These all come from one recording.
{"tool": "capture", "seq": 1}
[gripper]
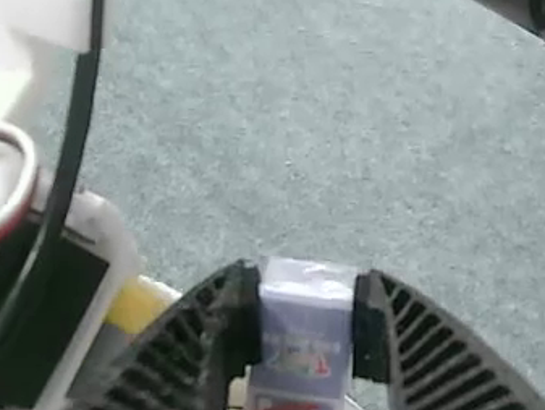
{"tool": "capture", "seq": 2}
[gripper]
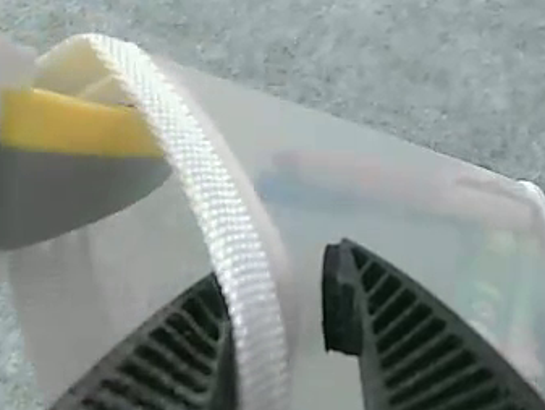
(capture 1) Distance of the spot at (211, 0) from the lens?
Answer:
0.546 meters
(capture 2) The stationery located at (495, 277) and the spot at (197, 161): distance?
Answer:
0.160 meters
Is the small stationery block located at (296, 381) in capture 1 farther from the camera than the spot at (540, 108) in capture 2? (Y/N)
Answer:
N
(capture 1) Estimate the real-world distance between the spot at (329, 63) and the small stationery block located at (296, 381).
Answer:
0.391 meters
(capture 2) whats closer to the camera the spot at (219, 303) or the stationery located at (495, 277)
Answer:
the spot at (219, 303)
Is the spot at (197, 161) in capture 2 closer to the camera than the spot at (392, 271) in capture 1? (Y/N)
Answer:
Y
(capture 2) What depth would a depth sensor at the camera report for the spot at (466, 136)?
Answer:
0.314 meters
